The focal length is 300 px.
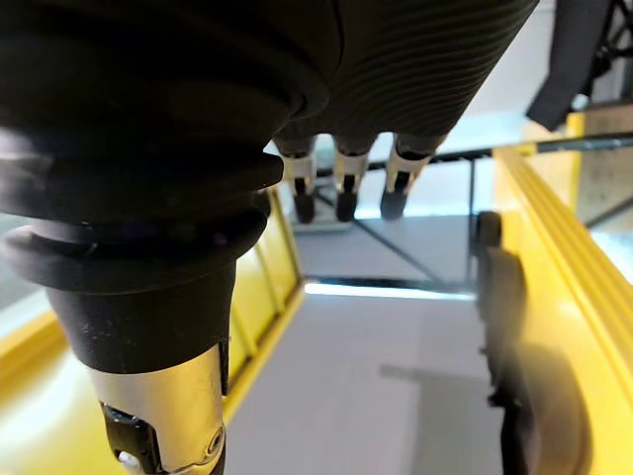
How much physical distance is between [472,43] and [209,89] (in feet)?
0.186

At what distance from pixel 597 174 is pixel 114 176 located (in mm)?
1408

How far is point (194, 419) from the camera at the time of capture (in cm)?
8.0

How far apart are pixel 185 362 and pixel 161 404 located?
0.52 inches

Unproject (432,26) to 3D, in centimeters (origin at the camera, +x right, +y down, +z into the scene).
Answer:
(2.5, -4.6, 6.0)

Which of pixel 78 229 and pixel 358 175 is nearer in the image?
pixel 78 229

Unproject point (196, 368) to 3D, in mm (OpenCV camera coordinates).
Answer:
(-28, 29, 73)

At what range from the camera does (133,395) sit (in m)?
0.070

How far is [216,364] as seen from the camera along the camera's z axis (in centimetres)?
7.8

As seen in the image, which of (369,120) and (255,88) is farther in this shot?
(369,120)

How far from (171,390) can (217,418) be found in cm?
2.3

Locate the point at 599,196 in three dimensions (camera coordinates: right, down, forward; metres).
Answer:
(1.004, -0.188, 1.016)

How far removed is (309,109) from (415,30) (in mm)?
27

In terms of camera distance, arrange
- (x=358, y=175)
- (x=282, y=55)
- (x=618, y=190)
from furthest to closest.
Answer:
(x=618, y=190) > (x=358, y=175) > (x=282, y=55)

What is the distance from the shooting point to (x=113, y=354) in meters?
0.064

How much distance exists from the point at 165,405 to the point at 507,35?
116 millimetres

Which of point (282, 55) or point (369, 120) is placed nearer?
point (282, 55)

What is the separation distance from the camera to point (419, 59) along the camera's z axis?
0.068m

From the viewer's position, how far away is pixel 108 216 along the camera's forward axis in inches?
1.96

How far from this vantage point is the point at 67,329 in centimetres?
6.1

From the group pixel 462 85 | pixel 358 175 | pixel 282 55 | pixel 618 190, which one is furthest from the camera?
pixel 618 190

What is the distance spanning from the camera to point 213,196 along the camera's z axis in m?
0.056

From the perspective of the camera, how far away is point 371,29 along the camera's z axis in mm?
60
